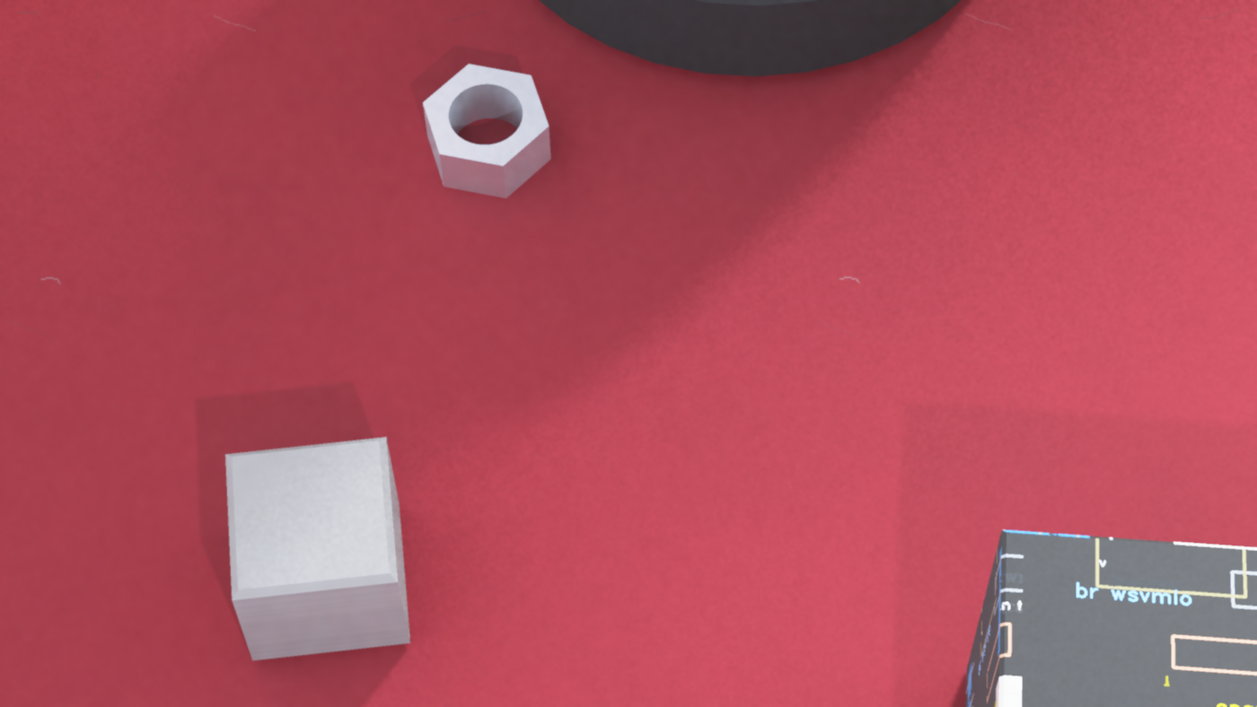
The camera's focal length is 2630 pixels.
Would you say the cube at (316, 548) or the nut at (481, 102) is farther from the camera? The nut, it's more distant.
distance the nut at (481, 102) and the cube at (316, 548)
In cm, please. approx 13.2 centimetres
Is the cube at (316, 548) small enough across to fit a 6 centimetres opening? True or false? true
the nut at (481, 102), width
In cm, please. Looks like 2.7 centimetres.
